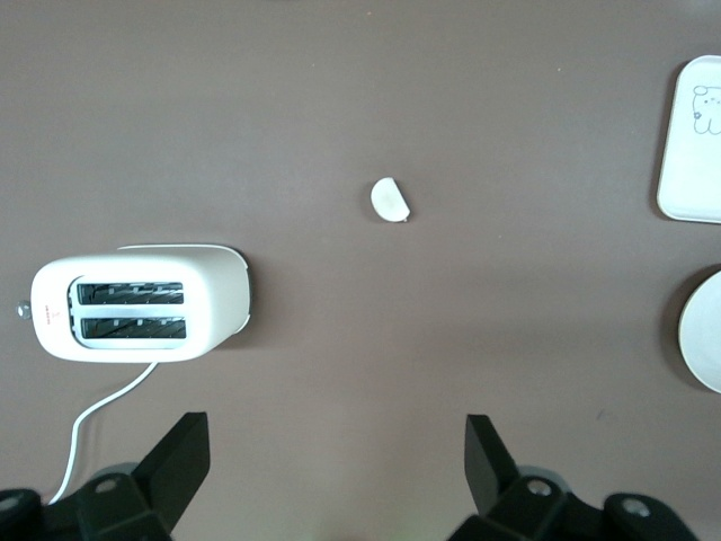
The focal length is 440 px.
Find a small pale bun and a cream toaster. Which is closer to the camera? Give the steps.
Small pale bun: at (389, 200), depth ≈ 60.5 cm
Cream toaster: at (141, 306), depth ≈ 53.2 cm
Compare the depths: 53.2 < 60.5
Closer: cream toaster
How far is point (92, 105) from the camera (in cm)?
63.2
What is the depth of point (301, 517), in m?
0.71
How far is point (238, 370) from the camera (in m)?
0.68
